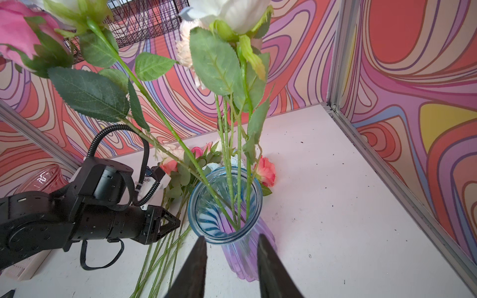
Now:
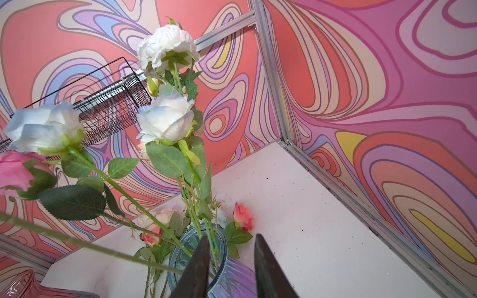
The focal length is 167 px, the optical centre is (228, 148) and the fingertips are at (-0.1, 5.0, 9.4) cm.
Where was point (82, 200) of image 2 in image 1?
[101, 95]
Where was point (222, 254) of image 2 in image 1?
[253, 204]
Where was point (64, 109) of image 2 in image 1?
out of view
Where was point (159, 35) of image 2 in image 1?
out of view
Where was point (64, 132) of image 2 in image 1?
out of view
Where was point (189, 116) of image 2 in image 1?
out of view
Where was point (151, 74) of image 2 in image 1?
out of view
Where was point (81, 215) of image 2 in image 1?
[99, 114]
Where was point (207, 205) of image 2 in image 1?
[254, 143]
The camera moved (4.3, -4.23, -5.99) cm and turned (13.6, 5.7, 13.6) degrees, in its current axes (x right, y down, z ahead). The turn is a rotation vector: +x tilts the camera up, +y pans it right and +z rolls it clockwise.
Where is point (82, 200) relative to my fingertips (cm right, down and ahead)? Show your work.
Match in image 1: (101, 95)
Lens distortion: small, but non-square pixels can throw off triangulation
Depth: about 22.0 cm
Right of the camera: about -19.3 cm
Down from the camera: about 6.4 cm
From the fingertips = (right, down, depth) - fingertips = (-19.3, 6.4, 22.0) - (-0.1, 5.0, 9.4) = (-19.2, 1.4, 12.6) cm
If I closed now, would that point be between the fingertips? no
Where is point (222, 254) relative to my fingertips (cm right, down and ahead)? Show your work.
Match in image 1: (253, 204)
Lens distortion: small
Without the rotation = (253, 204) rotated by (-13.6, -5.7, -13.6) degrees = (257, 245)
Shift in x = 257 - 222 = 35 px
Pixels from centre = 257 - 228 = 29 px
Depth = (focal length * move right - pixels from centre * move ahead) / shift = (167 * 4.3 - 29 * (-5.99)) / 35 = (718.1 - (-173.71)) / 35 = 891.81 / 35 = 25.5 cm
Right of the camera: about -0.9 cm
Down from the camera: about 15.2 cm
From the fingertips = (right, down, depth) - fingertips = (-0.9, 15.2, 25.5) - (-0.1, 5.0, 9.4) = (-0.8, 10.2, 16.1) cm
If I closed now, would that point be between the fingertips? no
